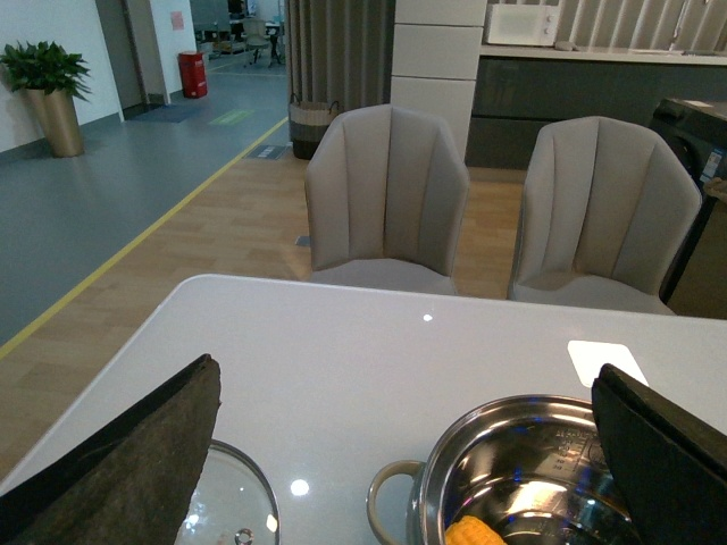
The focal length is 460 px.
Input: what is distance of the spot at pixel (x=65, y=520) to the camera
I need it in m.
Output: 0.057
Input: what is distance of the spot at pixel (x=61, y=441) to the camera
I need it in m.
Output: 0.517
Input: what is distance of the spot at pixel (x=606, y=131) to the camera
I need it in m.
Output: 1.246
Input: what is distance of the spot at pixel (x=419, y=435) to the camera
I need it in m.
Output: 0.539
Input: what is distance of the spot at pixel (x=219, y=445) to the camera
I need it in m.
Output: 0.505
Input: what is distance of the spot at pixel (x=94, y=407) to the camera
I need it in m.
Output: 0.562
Input: distance from camera to the spot at pixel (x=656, y=212)? I need it in m.
Output: 1.258
